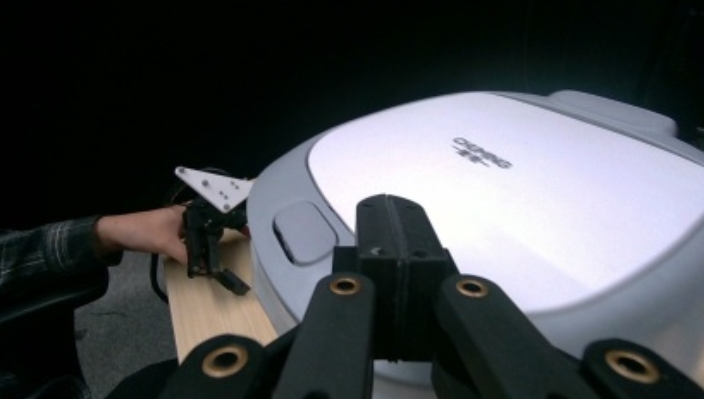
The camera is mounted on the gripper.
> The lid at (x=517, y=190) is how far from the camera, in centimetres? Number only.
16.7
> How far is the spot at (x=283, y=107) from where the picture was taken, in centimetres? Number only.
87.8
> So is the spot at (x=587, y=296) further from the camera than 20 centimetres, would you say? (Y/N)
N
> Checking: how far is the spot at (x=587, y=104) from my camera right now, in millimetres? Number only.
230
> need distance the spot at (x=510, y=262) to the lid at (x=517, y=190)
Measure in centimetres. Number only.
4.6
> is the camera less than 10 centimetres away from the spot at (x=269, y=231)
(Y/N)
N
